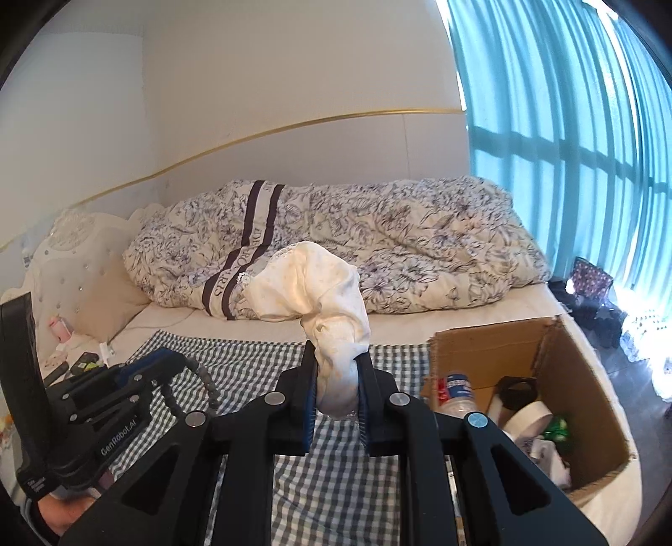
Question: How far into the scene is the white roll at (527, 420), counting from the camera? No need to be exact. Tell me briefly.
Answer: 0.24 metres from the camera.

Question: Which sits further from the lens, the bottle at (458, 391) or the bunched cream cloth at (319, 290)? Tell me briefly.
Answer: The bottle is more distant.

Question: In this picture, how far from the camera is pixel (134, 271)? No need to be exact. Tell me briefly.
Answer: About 0.88 metres.

